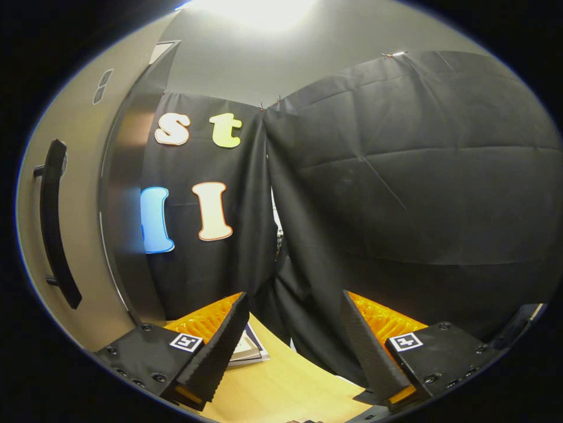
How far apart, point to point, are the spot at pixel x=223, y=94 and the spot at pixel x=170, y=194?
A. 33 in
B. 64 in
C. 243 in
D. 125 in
A
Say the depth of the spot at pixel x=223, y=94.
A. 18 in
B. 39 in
B
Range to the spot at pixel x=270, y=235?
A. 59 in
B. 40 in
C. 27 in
B
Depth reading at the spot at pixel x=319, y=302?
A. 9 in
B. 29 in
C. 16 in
B
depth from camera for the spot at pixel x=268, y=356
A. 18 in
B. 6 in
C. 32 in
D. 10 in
A
